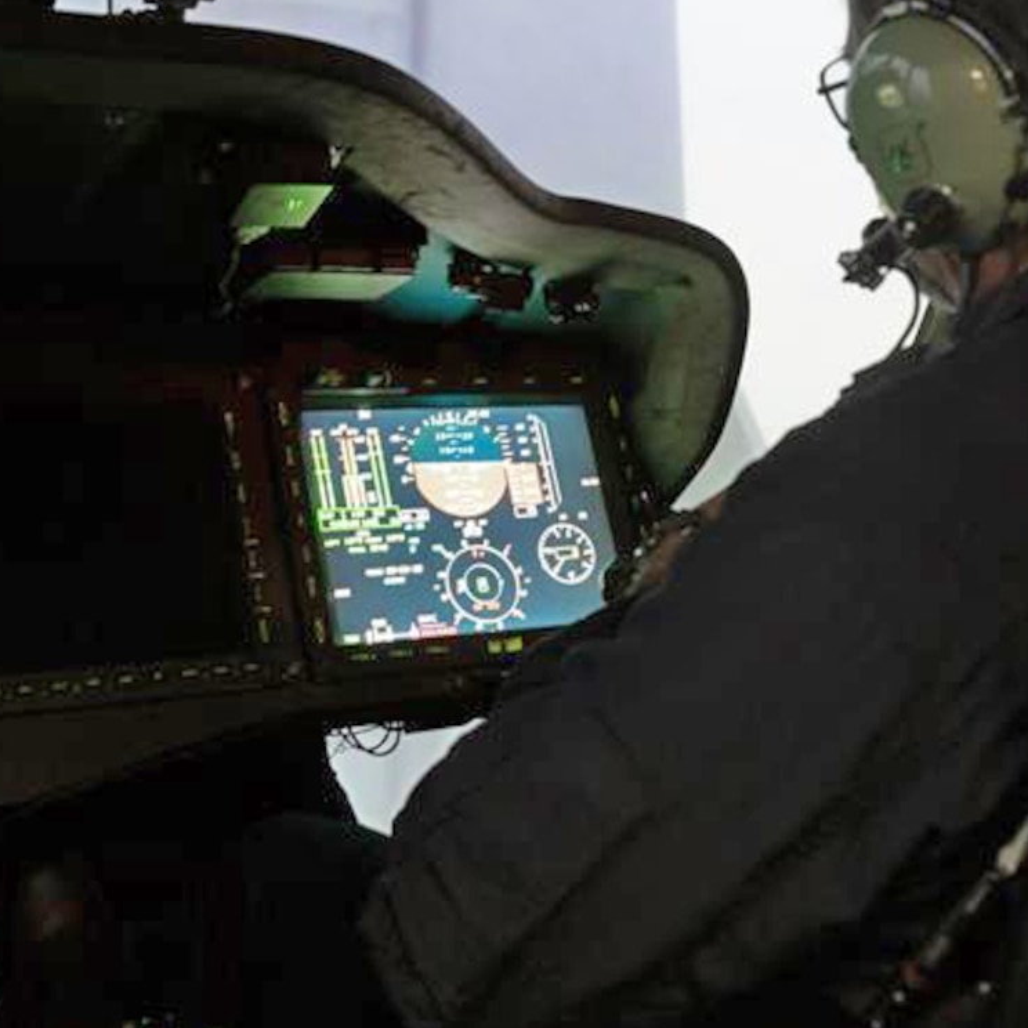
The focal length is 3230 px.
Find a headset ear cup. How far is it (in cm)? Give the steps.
Location: (952, 127)
Edge pixels: (886, 8), (1012, 238)
Apparent size = √((1012 - 886)² + (238 - 8)²) = 262 px
Real size ≈ 10.2 cm
Depth = focal length · real size / apparent size = 3230 · 10.2 / 262 = 125.7 cm
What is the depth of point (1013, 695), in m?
1.161
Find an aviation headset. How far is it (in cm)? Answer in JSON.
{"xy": [943, 46], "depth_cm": 125.2}
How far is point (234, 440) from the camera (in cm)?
172.6
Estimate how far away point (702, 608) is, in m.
1.174
